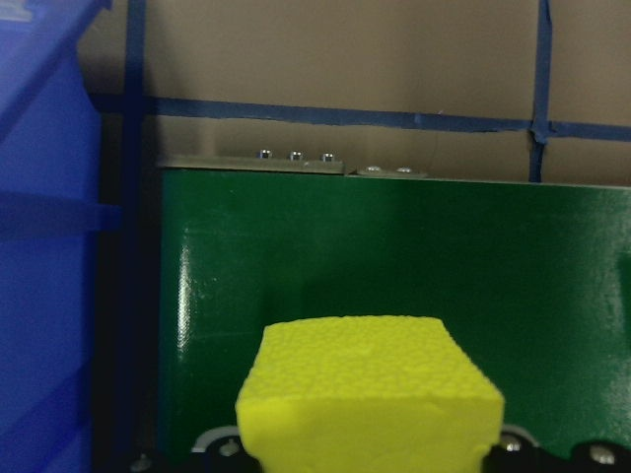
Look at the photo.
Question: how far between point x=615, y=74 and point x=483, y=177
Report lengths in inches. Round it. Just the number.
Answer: 4

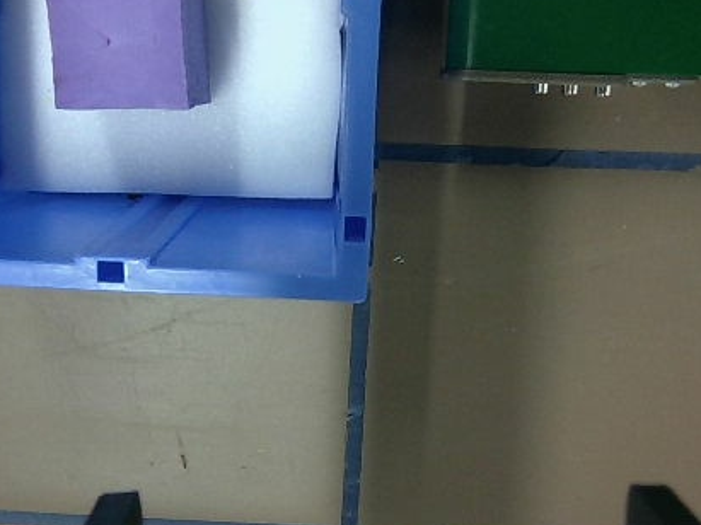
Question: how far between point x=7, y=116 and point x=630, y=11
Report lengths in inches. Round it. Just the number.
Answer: 12

